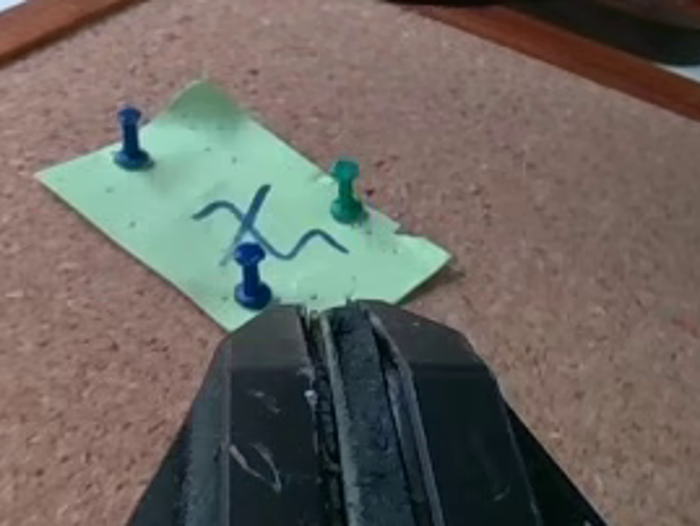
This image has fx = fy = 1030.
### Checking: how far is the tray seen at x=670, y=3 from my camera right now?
I'd say 34.3 centimetres.

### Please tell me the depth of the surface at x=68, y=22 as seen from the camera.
Its depth is about 27.3 centimetres.

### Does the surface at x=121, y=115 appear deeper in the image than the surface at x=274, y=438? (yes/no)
yes

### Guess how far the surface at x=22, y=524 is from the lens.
Depth: 15.3 centimetres.

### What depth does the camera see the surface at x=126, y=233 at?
Its depth is about 21.0 centimetres.

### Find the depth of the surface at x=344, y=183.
Somewhere near 22.0 centimetres.

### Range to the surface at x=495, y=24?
30.7 centimetres.

